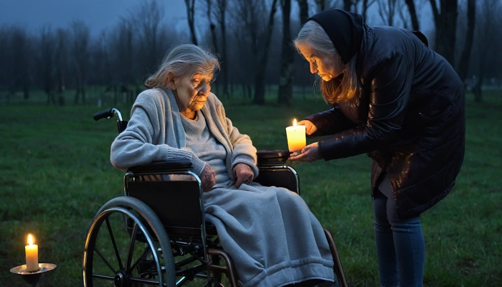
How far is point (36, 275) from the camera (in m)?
2.576
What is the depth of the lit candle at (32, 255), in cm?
259.4
